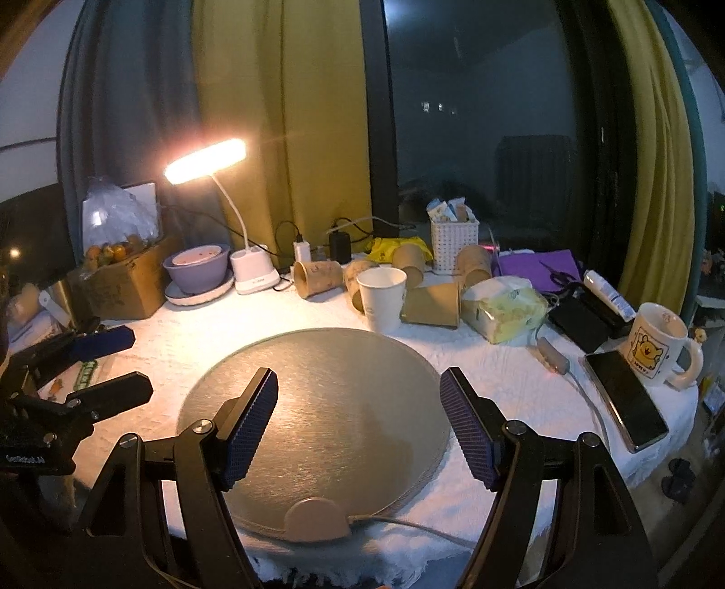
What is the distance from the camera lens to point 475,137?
63.6 cm

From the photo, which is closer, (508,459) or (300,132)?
(508,459)

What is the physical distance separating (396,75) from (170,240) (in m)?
0.687

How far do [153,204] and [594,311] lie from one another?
3.072 feet

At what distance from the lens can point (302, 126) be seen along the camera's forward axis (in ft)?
1.613

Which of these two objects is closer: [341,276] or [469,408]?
[469,408]

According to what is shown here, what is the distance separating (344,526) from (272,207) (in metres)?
0.587

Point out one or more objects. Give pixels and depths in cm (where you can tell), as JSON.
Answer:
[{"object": "white paper cup", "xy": [382, 296], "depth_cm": 37.8}, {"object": "lit desk lamp", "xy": [206, 161], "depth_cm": 38.6}, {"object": "cardboard box", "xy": [123, 281], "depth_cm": 41.9}, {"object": "white basket", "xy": [453, 244], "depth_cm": 54.9}, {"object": "tissue pack", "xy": [505, 308], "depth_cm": 35.1}, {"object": "phone", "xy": [628, 398]}]

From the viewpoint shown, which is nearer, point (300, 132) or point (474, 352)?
point (474, 352)

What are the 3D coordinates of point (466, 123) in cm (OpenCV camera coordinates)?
(29.4, -47.0, 61.3)

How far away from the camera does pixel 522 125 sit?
2.117 feet

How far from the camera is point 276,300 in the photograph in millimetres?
533

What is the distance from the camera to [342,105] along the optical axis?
0.470 metres

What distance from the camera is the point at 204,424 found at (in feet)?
0.239

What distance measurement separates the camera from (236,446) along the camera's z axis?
7.0cm

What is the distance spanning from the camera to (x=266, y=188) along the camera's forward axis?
54.5cm

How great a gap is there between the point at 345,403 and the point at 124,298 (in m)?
0.516

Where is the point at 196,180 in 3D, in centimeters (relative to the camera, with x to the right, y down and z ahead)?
(-37.5, -27.0, 52.7)
